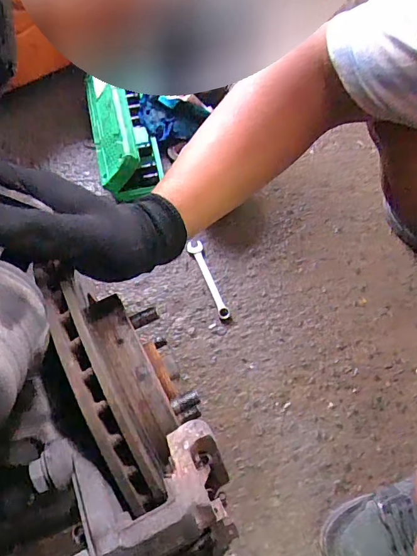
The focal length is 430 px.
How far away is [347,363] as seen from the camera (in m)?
0.664

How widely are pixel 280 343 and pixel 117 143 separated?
0.422 metres

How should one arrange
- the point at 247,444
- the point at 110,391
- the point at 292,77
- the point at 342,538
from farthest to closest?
the point at 247,444
the point at 342,538
the point at 292,77
the point at 110,391

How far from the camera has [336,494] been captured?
1.926ft

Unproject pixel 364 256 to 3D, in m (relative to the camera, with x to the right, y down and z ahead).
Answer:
(0.270, -0.036, 0.745)

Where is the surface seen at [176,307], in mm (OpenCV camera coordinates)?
(-51, 48, 696)

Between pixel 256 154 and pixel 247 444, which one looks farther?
pixel 247 444

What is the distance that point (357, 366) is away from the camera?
662mm

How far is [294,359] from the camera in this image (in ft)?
2.184

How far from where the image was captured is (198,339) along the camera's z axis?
676 mm

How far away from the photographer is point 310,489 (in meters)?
0.589

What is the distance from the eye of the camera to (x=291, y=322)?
0.690 metres

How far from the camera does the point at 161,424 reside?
276 mm

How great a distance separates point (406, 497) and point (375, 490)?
0.064 metres

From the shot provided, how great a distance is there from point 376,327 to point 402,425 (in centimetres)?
14.9

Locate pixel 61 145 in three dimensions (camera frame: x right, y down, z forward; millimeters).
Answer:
(-276, -248, 806)

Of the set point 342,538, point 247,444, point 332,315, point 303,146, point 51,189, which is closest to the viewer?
point 51,189

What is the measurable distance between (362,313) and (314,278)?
3.70 inches

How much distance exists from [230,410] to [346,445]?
17.2 cm

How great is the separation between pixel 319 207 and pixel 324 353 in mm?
270

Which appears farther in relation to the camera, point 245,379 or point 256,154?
point 245,379

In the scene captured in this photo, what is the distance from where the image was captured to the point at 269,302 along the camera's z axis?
27.67 inches

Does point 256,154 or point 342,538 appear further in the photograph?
point 342,538
